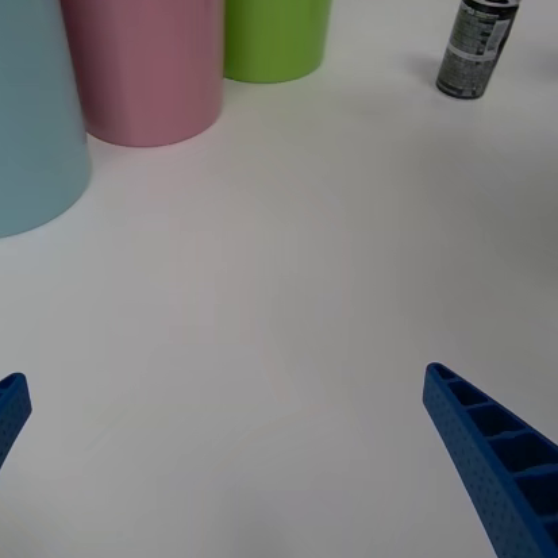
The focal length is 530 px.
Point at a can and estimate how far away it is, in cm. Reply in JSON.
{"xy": [477, 38], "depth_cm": 50.1}
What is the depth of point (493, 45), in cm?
50.2
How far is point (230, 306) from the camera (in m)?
0.361
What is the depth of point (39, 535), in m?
0.260
